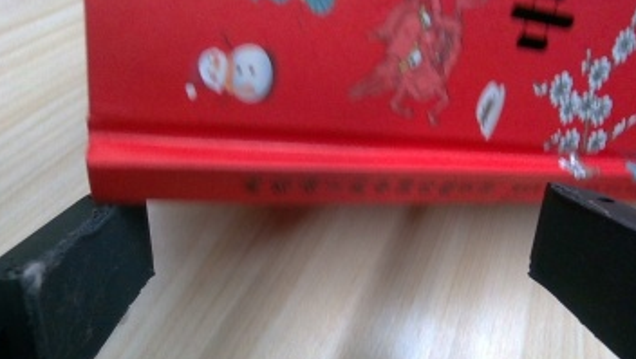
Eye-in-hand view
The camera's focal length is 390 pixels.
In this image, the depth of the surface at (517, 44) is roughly 8.8 cm.
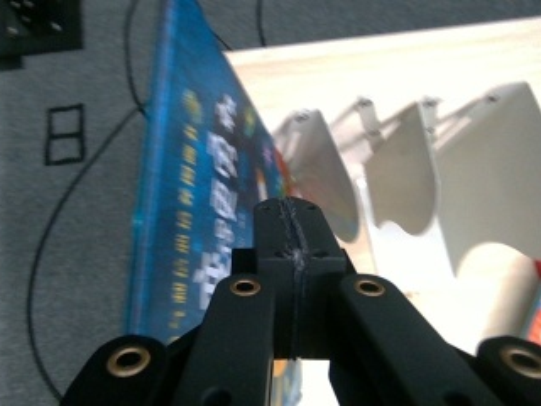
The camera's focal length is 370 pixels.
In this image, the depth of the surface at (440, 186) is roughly 42.0 cm.
